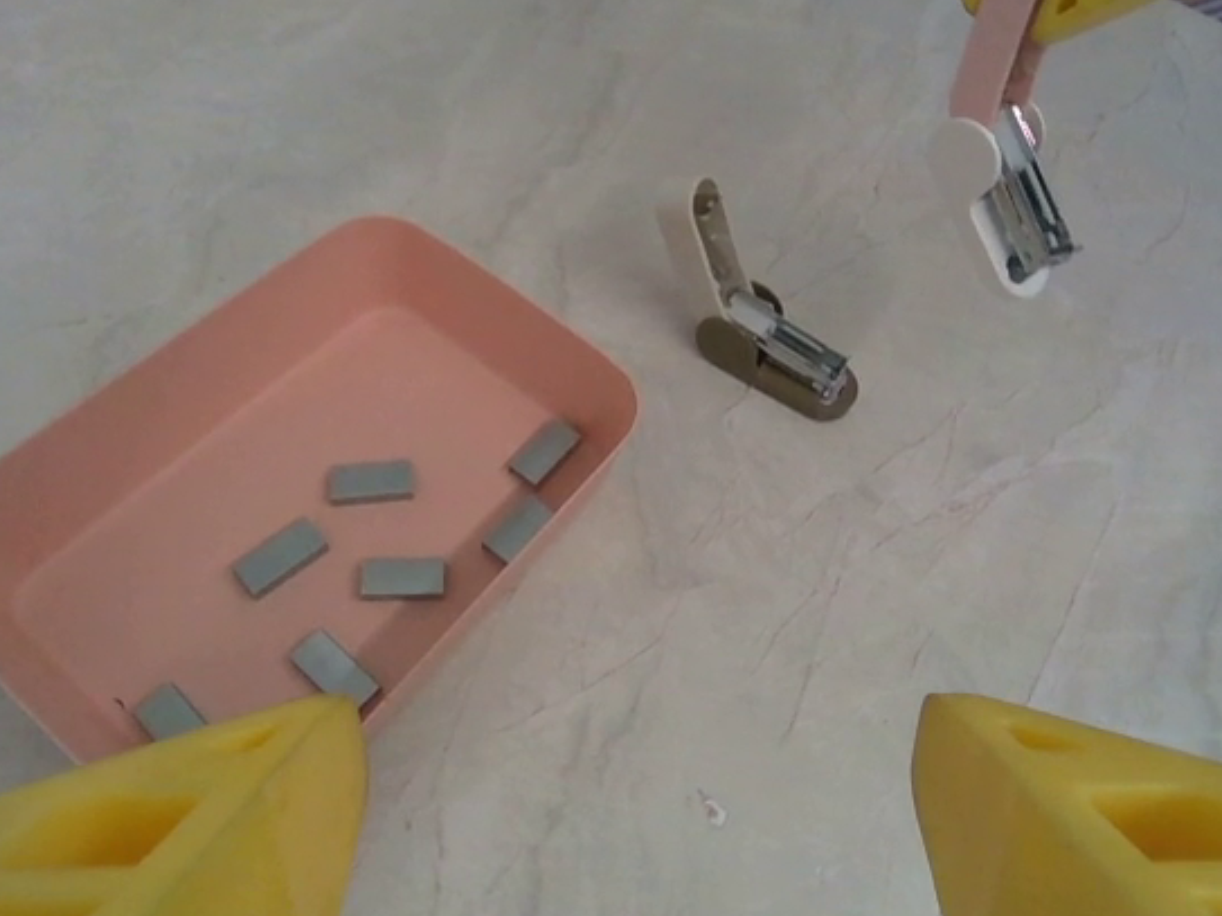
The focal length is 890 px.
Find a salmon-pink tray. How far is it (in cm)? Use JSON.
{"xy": [176, 469], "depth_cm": 29.8}
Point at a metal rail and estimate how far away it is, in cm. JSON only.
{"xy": [1007, 203], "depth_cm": 27.8}
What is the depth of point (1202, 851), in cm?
6.9
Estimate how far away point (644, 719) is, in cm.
27.5
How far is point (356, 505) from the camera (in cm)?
29.8
